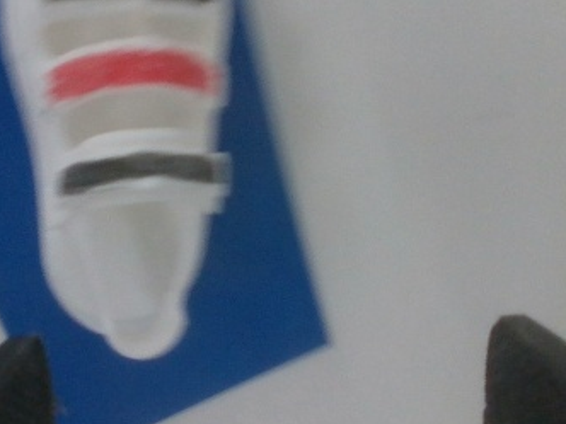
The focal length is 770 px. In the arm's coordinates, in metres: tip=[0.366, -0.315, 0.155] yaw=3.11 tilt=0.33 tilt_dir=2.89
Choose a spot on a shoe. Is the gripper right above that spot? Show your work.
Shoe: at (128, 99)
Spot straight below the gripper: (151, 167)
Offset right in the picture ~ -0.004 m
Offset up in the picture ~ 0.017 m
Picture right, in the arm's axes = (cos(yaw), sin(yaw)) = (cos(3.11), sin(3.11)) = (-1.000, 0.032)
Picture up, in the arm's axes = (-sin(yaw), cos(yaw)) = (-0.032, -1.000)
Move = offset right * picture right + offset up * picture up = -0.004 * (-1.000, 0.032) + 0.017 * (-0.032, -1.000) = (0.003, -0.017) m
Target = tip + move = (0.366, -0.315) + (0.003, -0.017) = (0.369, -0.332) m
Length of the move = sqrt(0.003**2 + (-0.017)**2) = 0.017 m
Lined up (within 0.02 m)? 0.017 < 0.02, so yes
